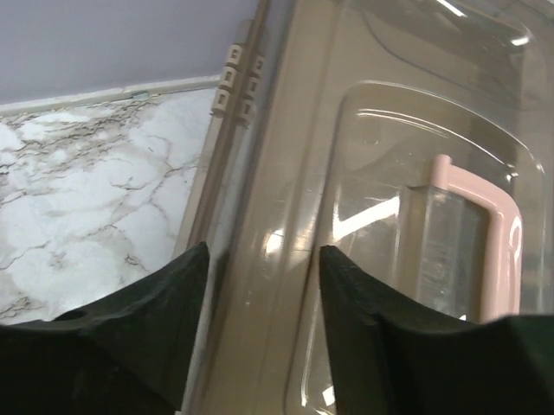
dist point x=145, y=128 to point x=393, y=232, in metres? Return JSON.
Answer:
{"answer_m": 0.276}
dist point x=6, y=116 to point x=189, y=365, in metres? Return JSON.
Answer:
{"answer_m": 0.314}
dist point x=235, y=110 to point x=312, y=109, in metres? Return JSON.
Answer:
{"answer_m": 0.111}
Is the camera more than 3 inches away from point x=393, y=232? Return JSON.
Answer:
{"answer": true}
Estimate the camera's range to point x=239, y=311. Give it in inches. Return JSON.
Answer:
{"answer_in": 5.1}
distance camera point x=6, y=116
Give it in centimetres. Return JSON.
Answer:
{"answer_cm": 30.5}
